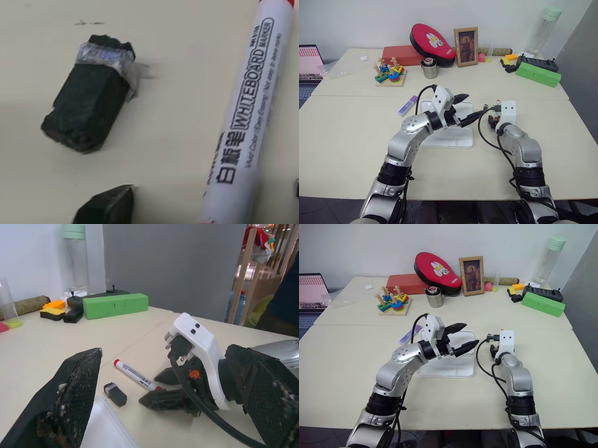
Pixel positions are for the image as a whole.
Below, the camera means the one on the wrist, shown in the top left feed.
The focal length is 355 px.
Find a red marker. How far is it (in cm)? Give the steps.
Pixel: (236, 168)
Endpoints: (210, 174), (258, 185)
Size in the image = sqrt((258 - 210)^2 + (185 - 174)^2) = 49 px
Physical size ≈ 1.4 cm
Distance = focal length * physical size / size in the image = 355 * 1.4 / 49 = 10.1 cm
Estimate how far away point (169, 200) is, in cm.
10.9
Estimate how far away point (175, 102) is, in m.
0.13
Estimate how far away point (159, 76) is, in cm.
13.4
